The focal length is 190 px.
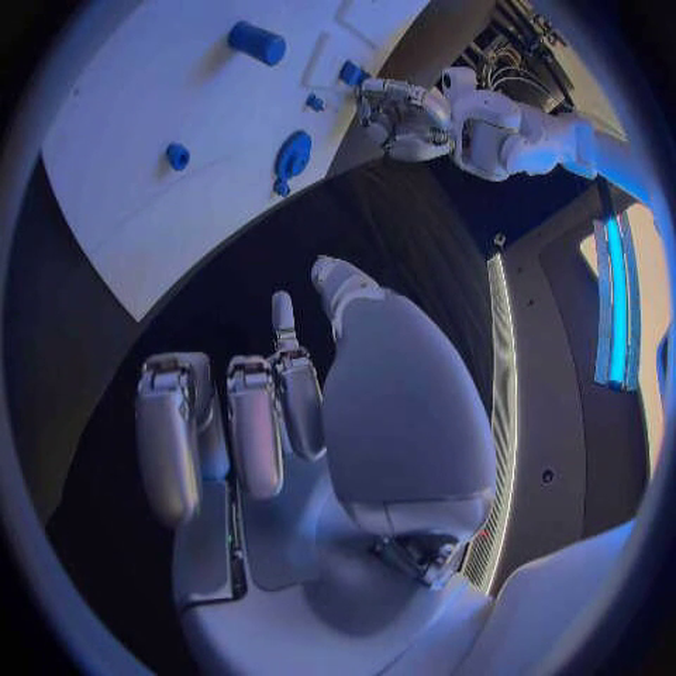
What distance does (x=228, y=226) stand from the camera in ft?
0.697

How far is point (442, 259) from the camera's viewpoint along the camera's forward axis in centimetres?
129.2

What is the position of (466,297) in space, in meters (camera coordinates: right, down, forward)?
(1.134, -0.272, 1.364)

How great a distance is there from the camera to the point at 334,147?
285mm

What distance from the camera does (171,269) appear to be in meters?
0.159

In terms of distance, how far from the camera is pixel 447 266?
1305mm

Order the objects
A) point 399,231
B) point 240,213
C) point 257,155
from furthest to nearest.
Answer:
1. point 399,231
2. point 240,213
3. point 257,155

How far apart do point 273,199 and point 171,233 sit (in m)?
0.175

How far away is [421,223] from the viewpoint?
1.277 m

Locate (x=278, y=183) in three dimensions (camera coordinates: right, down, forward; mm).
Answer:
(-77, -174, 228)

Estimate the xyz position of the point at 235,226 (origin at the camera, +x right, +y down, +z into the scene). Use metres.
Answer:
(-0.134, -0.124, 0.226)

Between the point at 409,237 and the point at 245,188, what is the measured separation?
116.4 cm

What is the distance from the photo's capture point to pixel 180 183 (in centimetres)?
10.4

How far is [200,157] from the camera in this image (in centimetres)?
10.4

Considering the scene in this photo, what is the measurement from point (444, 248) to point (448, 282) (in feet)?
1.012

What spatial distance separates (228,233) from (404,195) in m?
1.493

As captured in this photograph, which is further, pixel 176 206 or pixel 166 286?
pixel 166 286

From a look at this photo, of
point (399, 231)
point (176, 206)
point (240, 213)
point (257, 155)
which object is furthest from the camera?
point (399, 231)

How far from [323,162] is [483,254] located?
2843mm

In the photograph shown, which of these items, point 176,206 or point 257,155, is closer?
point 176,206

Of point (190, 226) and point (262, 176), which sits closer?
point (190, 226)

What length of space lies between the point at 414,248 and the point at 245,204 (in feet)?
3.766

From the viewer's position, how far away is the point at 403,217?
1.148 m
